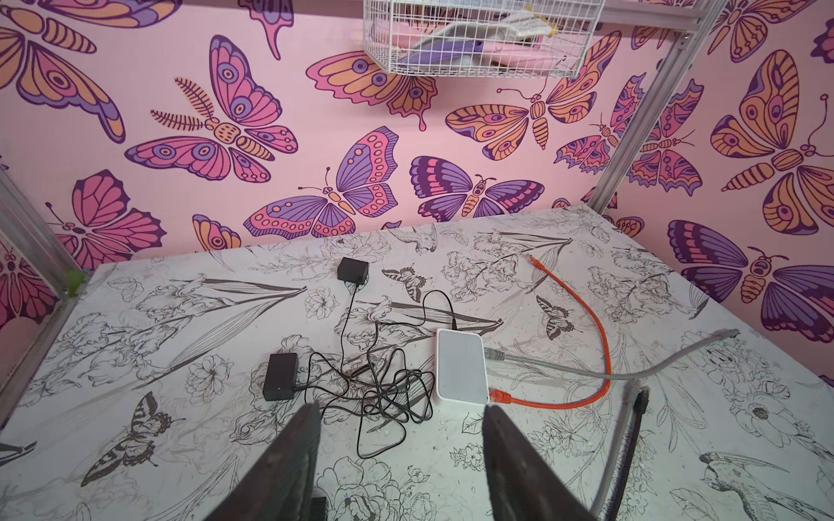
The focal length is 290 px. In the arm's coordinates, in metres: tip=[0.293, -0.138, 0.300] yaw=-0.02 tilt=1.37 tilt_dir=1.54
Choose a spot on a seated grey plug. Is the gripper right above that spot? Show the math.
Seated grey plug: pixel (494, 355)
Going straight down, the gripper lands: below the picture
Offset right in the picture: about 0.172 m
Offset up in the picture: about 0.220 m
Picture right, in the arm's axes = (cos(yaw), sin(yaw)) = (cos(-0.02), sin(-0.02)) = (1.000, -0.020)
Picture up, in the arm's axes = (-sin(yaw), cos(yaw)) = (0.020, 1.000)
Move = offset right * picture right + offset up * picture up = 0.172 * (1.000, -0.020) + 0.220 * (0.020, 1.000) = (0.176, 0.217) m
Goal = tip + move = (0.293, -0.138) + (0.176, 0.217) = (0.469, 0.079) m
Distance to move = sqrt(0.176^2 + 0.217^2) = 0.279 m
Lined up (within 0.02 m)? 0.279 >= 0.02, so no
